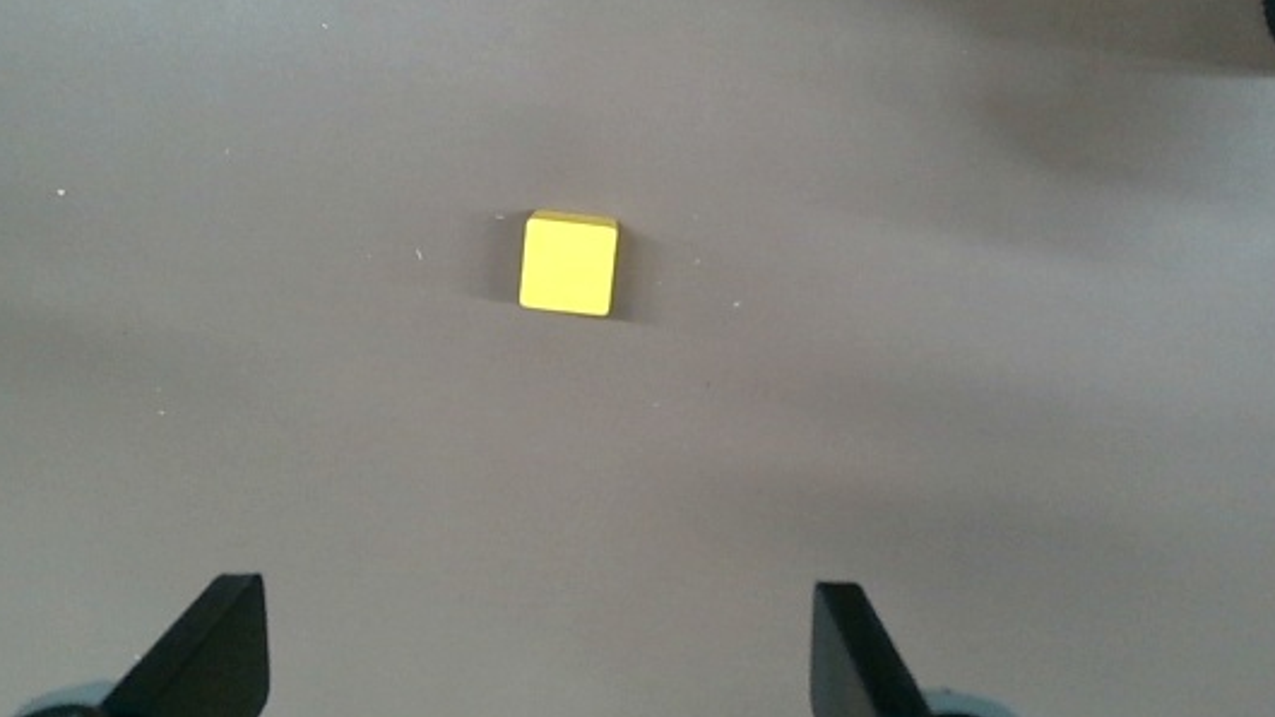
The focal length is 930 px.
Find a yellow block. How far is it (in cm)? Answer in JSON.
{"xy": [568, 249], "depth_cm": 50.2}
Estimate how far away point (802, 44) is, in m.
0.53
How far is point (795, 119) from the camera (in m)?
0.54
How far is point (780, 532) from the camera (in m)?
0.58
